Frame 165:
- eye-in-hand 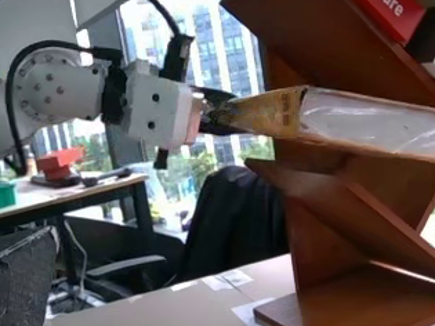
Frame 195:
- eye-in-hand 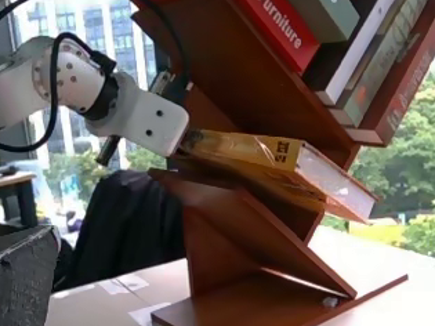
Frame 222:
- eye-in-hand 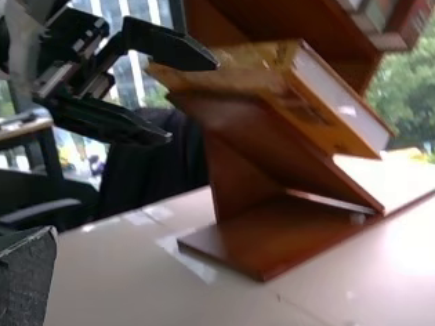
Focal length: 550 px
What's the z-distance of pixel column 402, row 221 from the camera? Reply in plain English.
Seen from the camera, pixel column 402, row 221 lies at a depth of 58.6 centimetres.
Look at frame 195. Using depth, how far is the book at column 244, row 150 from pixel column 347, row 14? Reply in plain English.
The distance of the book at column 244, row 150 from pixel column 347, row 14 is about 13.9 centimetres.
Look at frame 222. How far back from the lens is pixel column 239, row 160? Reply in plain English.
The camera is separated from pixel column 239, row 160 by 63.9 centimetres.
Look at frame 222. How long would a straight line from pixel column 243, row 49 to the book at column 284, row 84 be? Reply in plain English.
Pixel column 243, row 49 and the book at column 284, row 84 sit about 4.4 centimetres from each other.
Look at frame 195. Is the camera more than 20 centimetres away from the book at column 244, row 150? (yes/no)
yes
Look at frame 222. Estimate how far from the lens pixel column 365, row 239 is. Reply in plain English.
The depth of pixel column 365, row 239 is 55.0 centimetres.
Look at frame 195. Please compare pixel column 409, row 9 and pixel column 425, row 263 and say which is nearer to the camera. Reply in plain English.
Between pixel column 409, row 9 and pixel column 425, row 263, the lens is nearest to pixel column 409, row 9.
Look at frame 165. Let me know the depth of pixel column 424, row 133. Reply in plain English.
The camera is separated from pixel column 424, row 133 by 28.9 centimetres.
